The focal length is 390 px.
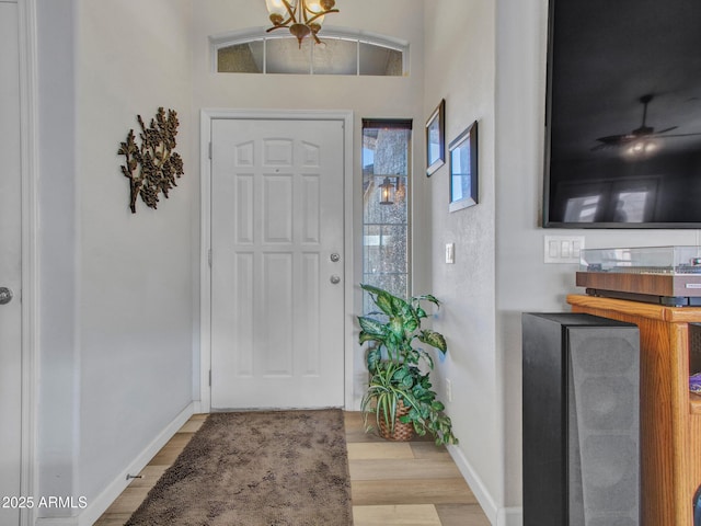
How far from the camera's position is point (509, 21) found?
4.84 feet

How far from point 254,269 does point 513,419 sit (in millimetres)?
1796

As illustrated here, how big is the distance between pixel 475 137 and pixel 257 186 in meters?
1.52

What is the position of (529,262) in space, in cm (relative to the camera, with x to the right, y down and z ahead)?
(68, 0, 148)

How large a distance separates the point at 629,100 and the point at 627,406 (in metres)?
1.06

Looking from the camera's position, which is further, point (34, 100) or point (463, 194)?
point (463, 194)

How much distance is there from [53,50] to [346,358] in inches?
84.4

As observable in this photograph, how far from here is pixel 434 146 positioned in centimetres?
234

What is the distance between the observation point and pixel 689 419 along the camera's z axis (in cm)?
100

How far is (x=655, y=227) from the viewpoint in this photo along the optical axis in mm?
1449

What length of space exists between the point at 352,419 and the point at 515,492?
120 centimetres

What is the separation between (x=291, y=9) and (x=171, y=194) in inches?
49.1

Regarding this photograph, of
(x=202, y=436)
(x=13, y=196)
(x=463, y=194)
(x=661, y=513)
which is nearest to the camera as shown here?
(x=661, y=513)

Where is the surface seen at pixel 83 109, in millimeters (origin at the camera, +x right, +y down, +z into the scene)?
(-1017, -587, 1487)

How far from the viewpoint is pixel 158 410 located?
209 cm

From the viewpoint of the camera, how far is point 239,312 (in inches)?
103

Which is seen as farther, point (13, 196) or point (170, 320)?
point (170, 320)

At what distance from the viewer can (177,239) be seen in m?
2.39

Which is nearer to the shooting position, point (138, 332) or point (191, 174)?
point (138, 332)

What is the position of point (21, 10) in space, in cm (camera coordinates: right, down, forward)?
(-117, -90, 138)

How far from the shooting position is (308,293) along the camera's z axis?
8.63ft

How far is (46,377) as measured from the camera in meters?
1.43

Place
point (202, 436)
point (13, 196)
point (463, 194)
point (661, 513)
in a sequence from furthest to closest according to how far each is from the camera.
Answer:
point (202, 436) > point (463, 194) > point (13, 196) > point (661, 513)
